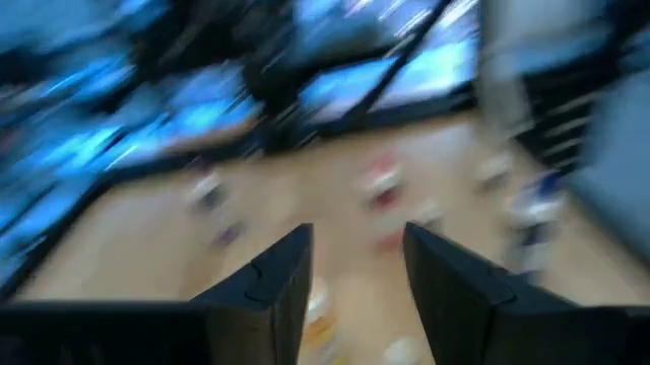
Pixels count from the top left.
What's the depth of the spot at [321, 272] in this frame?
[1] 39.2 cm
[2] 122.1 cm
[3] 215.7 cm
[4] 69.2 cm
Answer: [1]
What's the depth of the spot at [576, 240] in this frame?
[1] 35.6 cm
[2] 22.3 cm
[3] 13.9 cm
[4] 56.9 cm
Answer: [1]
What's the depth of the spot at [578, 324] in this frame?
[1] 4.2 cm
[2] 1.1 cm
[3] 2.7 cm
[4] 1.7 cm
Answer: [1]
